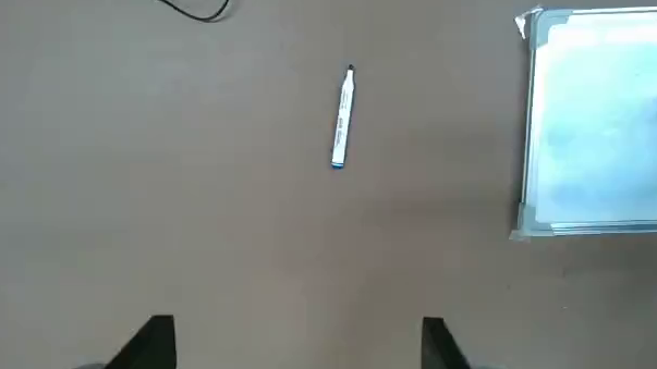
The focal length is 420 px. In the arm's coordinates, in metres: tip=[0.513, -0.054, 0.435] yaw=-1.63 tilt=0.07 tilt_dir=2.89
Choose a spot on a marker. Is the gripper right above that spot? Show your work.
Marker: pixel (349, 83)
Where the gripper would land: (326, 161)
Error right in the image ≈ 0.031 m
Error up in the image ≈ 0.105 m
Image right, in the arm's axes = (cos(yaw), sin(yaw)) = (cos(-1.63), sin(-1.63)) = (-0.059, -0.998)
Image up, in the arm's axes = (-sin(yaw), cos(yaw)) = (0.998, -0.059)
Move = error right × image right + error up × image up = 0.031 × (-0.059, -0.998) + 0.105 × (0.998, -0.059) = (0.103, -0.037) m
Target = tip + move = (0.513, -0.054) + (0.103, -0.037) = (0.616, -0.091) m
Distance to move = √(0.103² + (-0.037)²) = 0.109 m
Lined up (within 0.02 m)? 0.109 ≥ 0.02, so no
